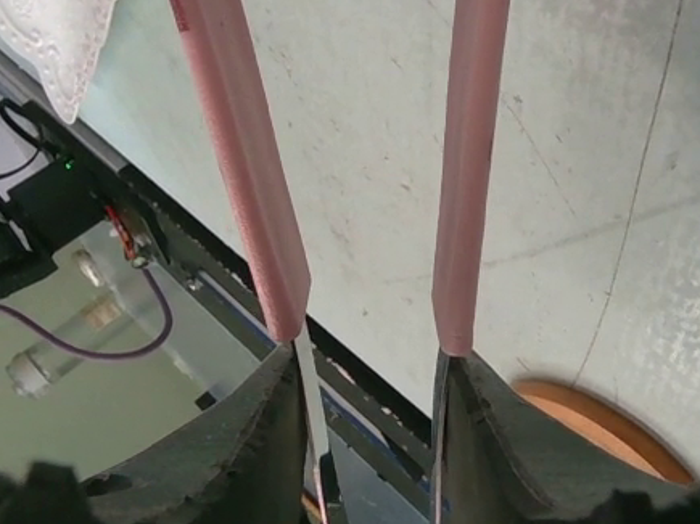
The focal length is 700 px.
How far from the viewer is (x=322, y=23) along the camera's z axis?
0.674 ft

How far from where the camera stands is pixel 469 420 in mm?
98

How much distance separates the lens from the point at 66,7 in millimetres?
369

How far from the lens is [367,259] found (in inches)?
11.39

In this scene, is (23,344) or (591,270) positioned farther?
(23,344)

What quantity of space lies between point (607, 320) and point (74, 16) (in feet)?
1.027

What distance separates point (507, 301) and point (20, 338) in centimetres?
107.7

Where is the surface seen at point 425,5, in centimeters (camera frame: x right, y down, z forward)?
(1.8, -6.2, 16.8)

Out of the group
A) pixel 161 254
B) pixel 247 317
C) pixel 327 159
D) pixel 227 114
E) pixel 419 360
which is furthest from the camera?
pixel 161 254

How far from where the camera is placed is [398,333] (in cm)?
31.7

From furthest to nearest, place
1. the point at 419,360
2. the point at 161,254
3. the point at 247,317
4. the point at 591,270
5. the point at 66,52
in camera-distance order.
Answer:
1. the point at 161,254
2. the point at 247,317
3. the point at 66,52
4. the point at 419,360
5. the point at 591,270

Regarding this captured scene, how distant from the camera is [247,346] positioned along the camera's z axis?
0.562 meters

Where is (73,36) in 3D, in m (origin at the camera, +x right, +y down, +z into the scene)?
(-0.151, -0.124, 0.384)

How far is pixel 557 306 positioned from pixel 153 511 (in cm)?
16.8

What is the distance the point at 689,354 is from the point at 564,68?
0.082 m

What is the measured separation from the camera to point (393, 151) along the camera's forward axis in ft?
0.726

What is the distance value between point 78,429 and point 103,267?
2.055 ft

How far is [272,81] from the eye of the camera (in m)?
0.252

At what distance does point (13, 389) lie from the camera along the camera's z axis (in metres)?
1.127

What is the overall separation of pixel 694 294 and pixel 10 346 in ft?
3.784

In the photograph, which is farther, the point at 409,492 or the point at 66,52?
the point at 409,492

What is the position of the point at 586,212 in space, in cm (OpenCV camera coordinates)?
(5.9, -1.2, 17.0)

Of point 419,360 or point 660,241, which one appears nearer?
point 660,241
